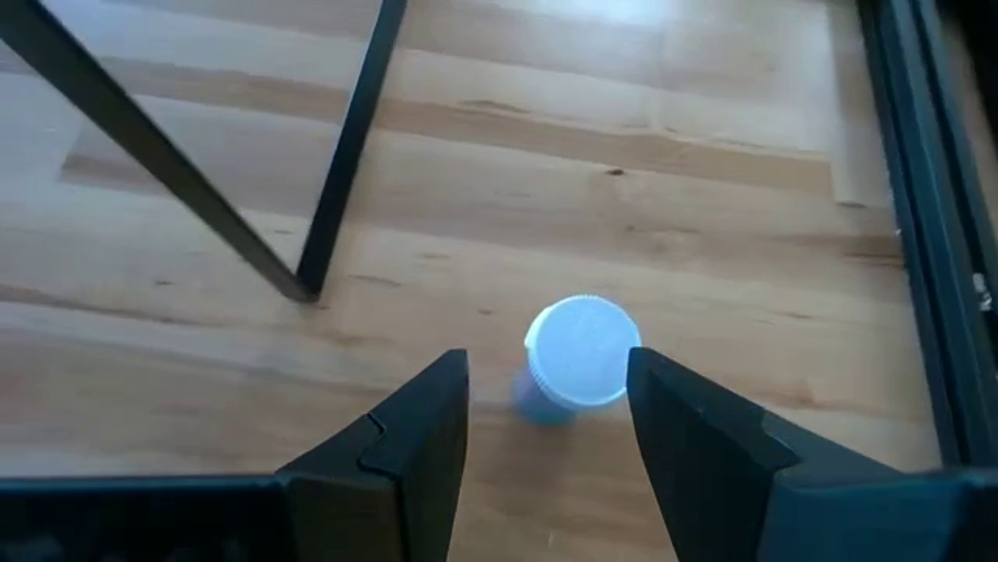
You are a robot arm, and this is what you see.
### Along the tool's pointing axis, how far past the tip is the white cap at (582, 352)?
It's 0.006 metres.

